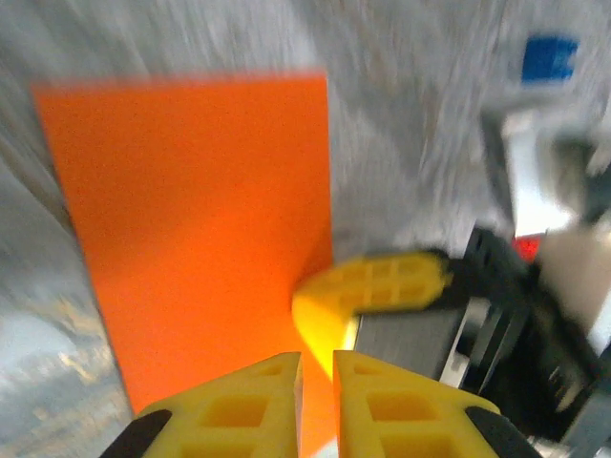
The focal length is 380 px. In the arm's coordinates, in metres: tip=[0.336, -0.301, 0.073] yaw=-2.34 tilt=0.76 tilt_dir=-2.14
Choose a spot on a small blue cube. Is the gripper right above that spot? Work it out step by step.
Small blue cube: at (549, 57)
Going straight down, the gripper lands at: (202, 289)
Offset right in the picture ≈ 0.255 m
Offset up in the picture ≈ 0.096 m
Picture right, in the arm's axes = (cos(yaw), sin(yaw)) = (cos(-2.34), sin(-2.34)) = (-0.696, -0.718)
Picture up, in the arm's axes = (-sin(yaw), cos(yaw)) = (0.718, -0.696)
Move = offset right * picture right + offset up * picture up = 0.255 * (-0.696, -0.718) + 0.096 * (0.718, -0.696) = (-0.109, -0.250) m
Goal = tip + move = (0.336, -0.301) + (-0.109, -0.250) = (0.227, -0.551) m
Length of the move = sqrt((-0.109)^2 + (-0.250)^2) = 0.273 m
Lined up (within 0.02 m)? 0.273 >= 0.02, so no
